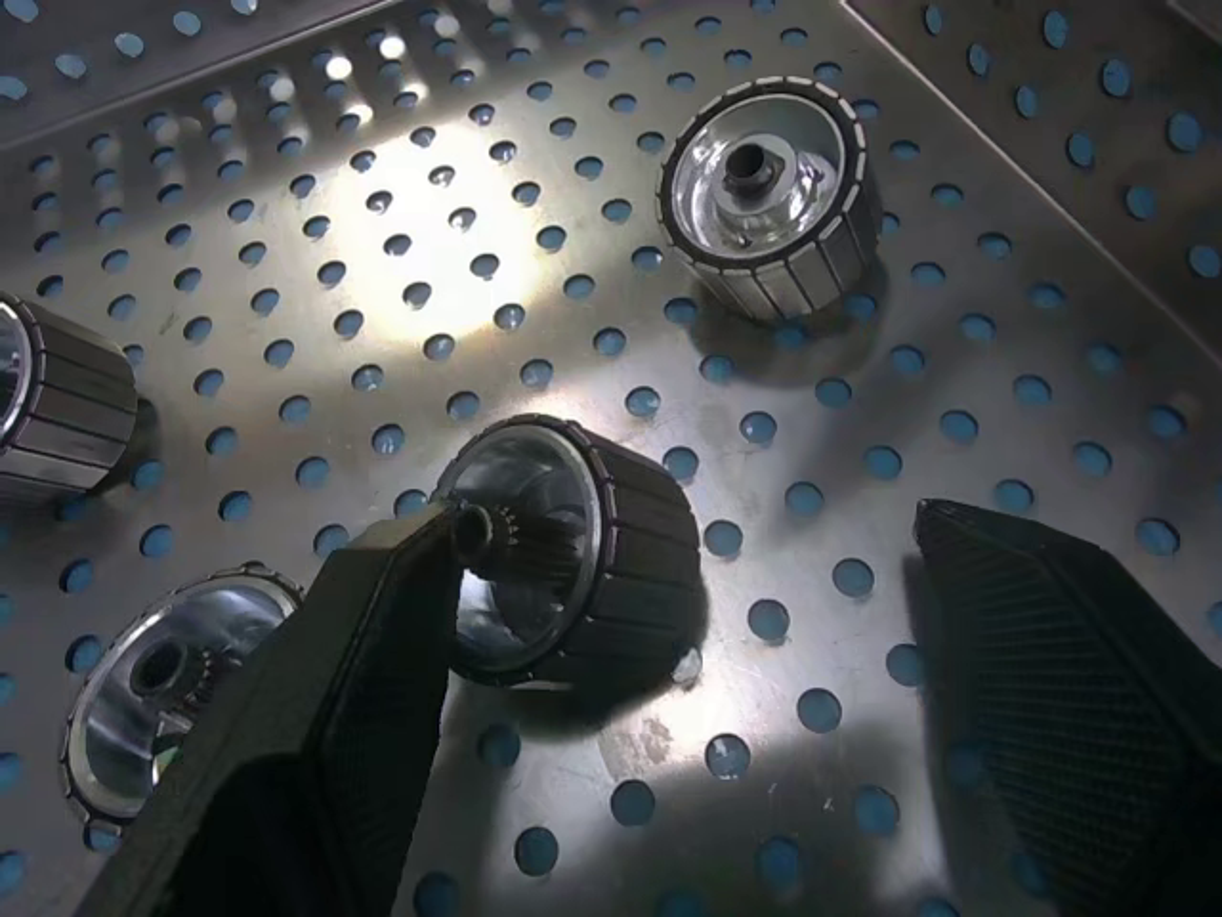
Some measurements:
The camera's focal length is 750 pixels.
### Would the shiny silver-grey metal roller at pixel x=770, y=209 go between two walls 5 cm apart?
Yes.

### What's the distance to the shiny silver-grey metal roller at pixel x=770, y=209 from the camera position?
Its depth is about 4.6 in.

